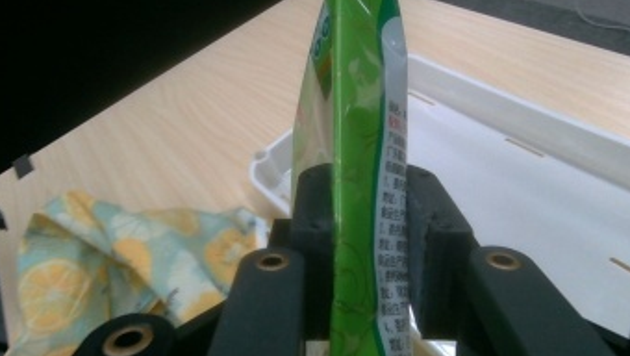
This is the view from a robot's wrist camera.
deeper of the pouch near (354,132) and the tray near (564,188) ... tray
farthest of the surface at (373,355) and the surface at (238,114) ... surface at (238,114)
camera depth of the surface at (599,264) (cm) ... 27
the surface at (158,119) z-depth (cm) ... 52
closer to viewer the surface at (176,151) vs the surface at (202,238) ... surface at (202,238)
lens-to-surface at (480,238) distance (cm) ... 30
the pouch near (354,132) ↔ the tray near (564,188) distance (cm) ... 30
